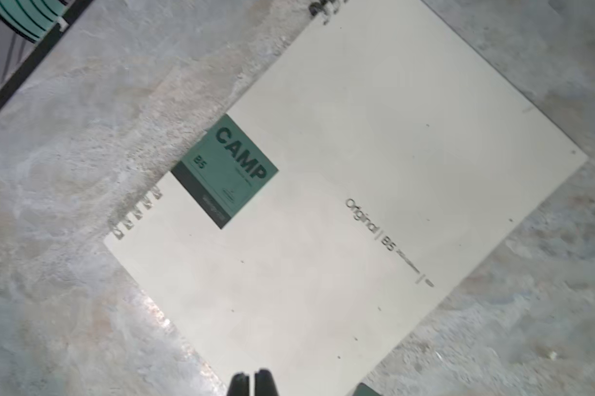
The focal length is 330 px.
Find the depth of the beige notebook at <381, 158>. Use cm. 22.3 centimeters
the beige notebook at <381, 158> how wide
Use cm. 18.9 centimeters
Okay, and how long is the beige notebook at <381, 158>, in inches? 10.7 inches
